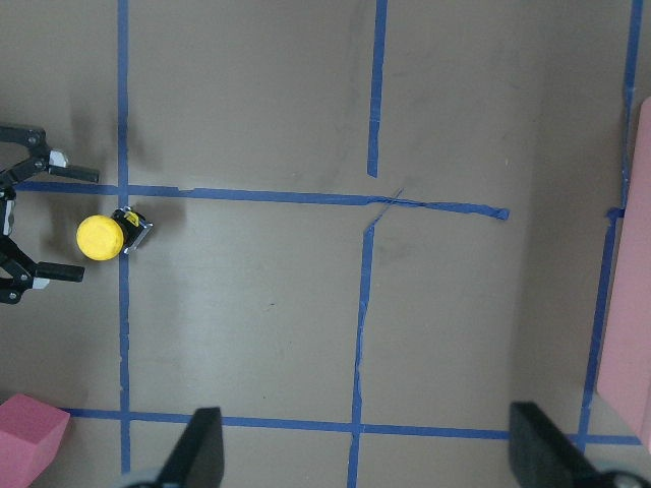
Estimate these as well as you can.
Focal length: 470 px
The camera sees pixel [2, 34] at a depth of 444 mm.
Pixel [137, 93] and pixel [39, 260] are 196 mm apart.
Pixel [137, 93] sits 449 mm from the camera.
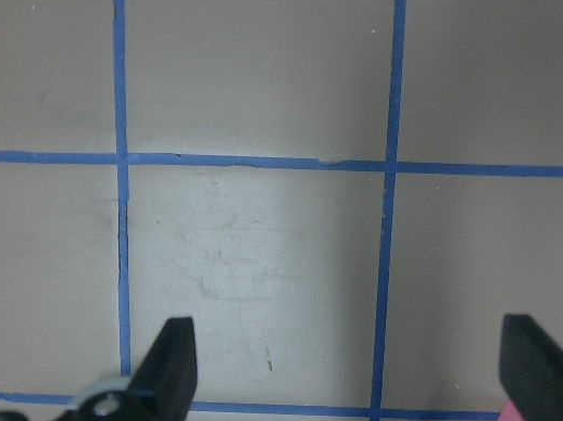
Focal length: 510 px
The camera sees pixel [397, 366] at a depth of 477 mm.
Pixel [527, 78] and pixel [0, 278] are 509 mm apart.
Pixel [0, 278] sits 489 mm from the camera.
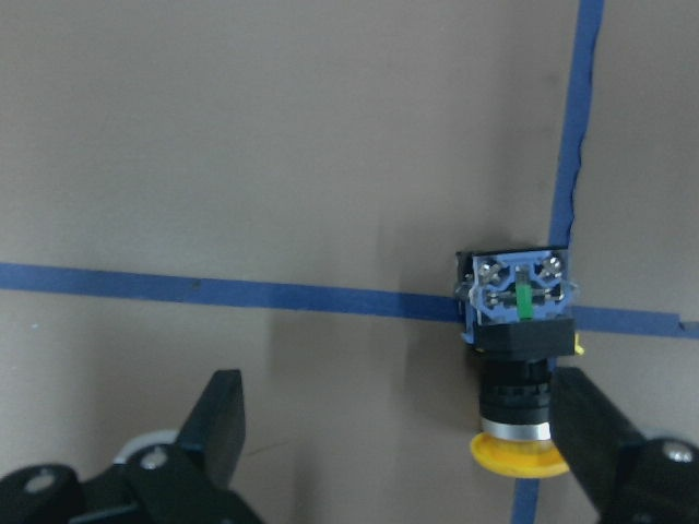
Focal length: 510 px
The camera sees pixel [120, 162] at a depth of 190 mm.
Pixel [152, 490] and pixel [678, 218] are 208 mm apart.
Pixel [357, 428] sits 203 mm from the camera.
